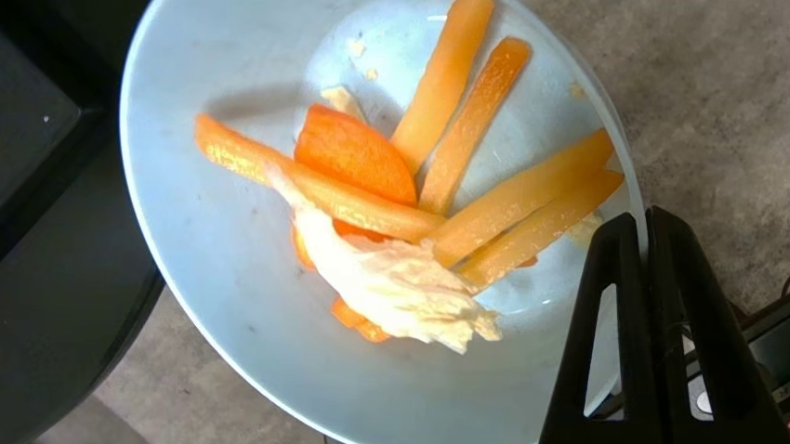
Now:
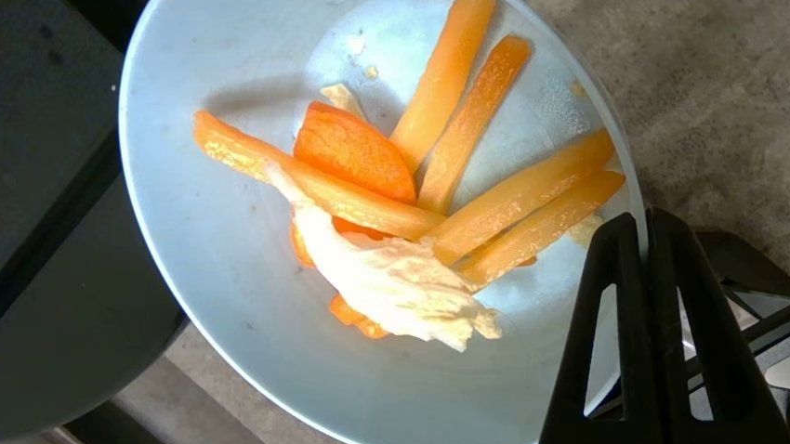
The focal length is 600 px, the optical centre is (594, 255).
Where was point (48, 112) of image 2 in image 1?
out of view
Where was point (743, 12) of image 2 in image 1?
[692, 56]
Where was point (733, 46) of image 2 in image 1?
[683, 88]
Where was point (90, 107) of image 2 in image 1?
[20, 136]
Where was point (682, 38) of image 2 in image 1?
[634, 80]
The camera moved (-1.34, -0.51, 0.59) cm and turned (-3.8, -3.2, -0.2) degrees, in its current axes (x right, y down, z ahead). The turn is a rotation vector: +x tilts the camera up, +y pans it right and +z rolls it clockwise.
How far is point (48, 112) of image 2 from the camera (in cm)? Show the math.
Match in image 1: out of view, so can't triangulate
Depth by eye ≈ 32.6 cm
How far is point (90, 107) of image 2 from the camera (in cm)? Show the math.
Match in image 1: (20, 136)
Lens distortion: small
Corrected for the turn = (20, 136) rotated by (3.8, 3.2, 0.2) degrees = (74, 99)
Parallax in x = 74 - 90 = -16 px
Pixels from centre = 74 - 594 = -520 px
Depth = (focal length · move right - pixels from centre · move ahead) / parallax = (600 · (-1.34) - (-520) · 0.59) / (-16) = (-804 - (-306.8)) / (-16) = -497.2 / (-16) = 31.1 cm
